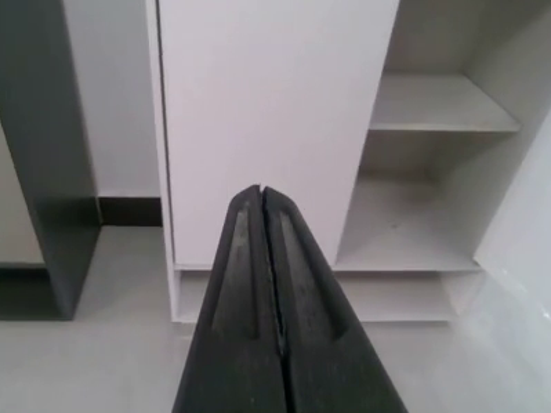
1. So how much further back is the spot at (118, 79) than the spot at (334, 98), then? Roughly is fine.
approximately 23 cm
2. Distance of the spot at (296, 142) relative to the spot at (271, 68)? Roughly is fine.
approximately 11 cm
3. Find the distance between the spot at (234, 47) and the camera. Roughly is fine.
approximately 52 cm
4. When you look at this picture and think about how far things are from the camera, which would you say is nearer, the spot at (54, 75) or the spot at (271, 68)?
the spot at (271, 68)
